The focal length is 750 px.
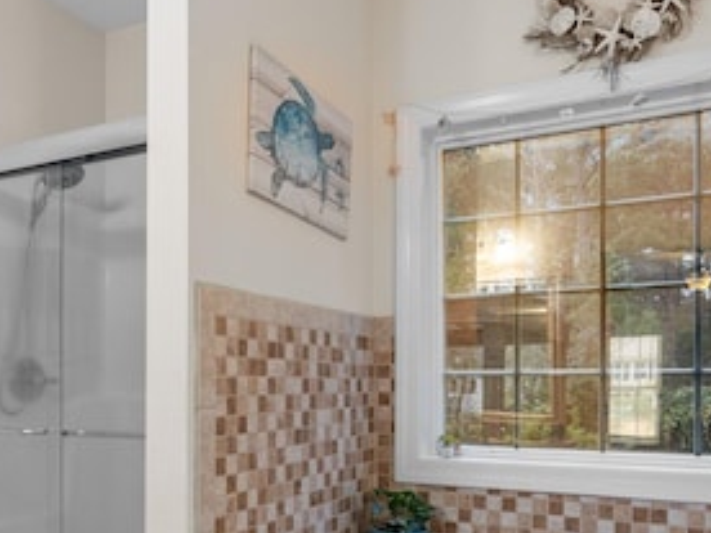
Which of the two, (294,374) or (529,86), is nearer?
(294,374)

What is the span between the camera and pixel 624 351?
2345mm

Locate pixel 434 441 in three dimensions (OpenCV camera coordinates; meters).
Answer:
(0.25, 0.59, 2.46)

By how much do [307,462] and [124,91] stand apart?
1.90m

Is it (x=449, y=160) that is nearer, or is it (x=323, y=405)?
(x=323, y=405)

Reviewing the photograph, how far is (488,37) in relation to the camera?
99.9 inches

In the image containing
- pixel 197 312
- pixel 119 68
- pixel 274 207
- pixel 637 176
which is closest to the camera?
pixel 197 312

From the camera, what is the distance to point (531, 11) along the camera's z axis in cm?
249

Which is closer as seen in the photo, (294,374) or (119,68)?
(294,374)

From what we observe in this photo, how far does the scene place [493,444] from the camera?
2.45 metres

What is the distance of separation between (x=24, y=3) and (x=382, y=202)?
5.09 ft

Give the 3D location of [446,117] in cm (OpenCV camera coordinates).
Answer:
(28, -46, 256)

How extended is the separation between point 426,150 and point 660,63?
0.72 metres

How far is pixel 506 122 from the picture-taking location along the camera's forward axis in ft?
8.28

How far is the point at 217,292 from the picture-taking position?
174 cm

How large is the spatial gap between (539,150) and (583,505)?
1.12m

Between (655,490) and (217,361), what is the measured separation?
50.6 inches

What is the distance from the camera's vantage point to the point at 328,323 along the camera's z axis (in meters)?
2.24

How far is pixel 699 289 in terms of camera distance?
7.50ft

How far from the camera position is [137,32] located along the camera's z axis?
318 cm

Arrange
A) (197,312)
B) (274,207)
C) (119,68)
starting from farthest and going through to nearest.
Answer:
(119,68) > (274,207) > (197,312)

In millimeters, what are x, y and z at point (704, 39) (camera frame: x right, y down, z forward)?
(958, -608, 2297)

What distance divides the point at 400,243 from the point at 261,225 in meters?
0.69
